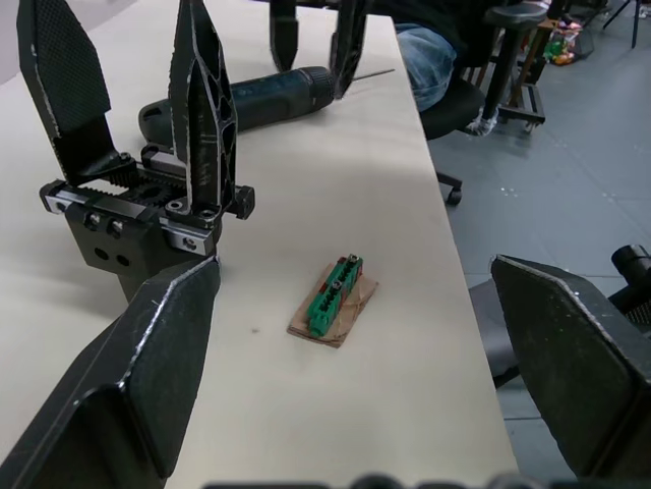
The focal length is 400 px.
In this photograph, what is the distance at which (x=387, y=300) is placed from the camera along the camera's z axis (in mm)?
218

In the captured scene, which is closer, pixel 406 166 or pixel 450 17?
pixel 406 166

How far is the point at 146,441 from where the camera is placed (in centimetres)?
6.2

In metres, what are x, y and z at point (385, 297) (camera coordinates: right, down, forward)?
(0.033, 0.032, 0.219)

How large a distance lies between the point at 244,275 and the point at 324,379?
2.92 inches

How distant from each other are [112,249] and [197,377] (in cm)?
9.5

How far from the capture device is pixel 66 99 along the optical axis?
0.145 metres

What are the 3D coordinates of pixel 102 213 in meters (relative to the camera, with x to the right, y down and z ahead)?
(-0.084, -0.010, 0.152)

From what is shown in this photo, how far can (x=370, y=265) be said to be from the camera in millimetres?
236

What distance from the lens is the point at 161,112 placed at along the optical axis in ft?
0.972

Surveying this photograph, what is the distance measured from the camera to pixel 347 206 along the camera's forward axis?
0.275 metres

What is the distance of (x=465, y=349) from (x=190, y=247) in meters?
0.139

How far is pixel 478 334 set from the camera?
0.676ft

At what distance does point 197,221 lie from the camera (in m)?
0.153

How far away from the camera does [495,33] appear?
1000mm

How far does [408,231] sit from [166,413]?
0.213m

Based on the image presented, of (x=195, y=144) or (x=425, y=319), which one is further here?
(x=425, y=319)

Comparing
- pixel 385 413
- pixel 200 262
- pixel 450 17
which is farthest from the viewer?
pixel 450 17

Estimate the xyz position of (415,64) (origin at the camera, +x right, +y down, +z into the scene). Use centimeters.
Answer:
(21.2, -40.7, 94.1)

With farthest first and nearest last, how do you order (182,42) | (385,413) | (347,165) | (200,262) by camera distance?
(347,165), (385,413), (182,42), (200,262)

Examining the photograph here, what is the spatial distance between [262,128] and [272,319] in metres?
0.196

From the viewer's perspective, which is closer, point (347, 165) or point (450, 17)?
point (347, 165)

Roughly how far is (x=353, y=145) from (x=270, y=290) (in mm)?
168
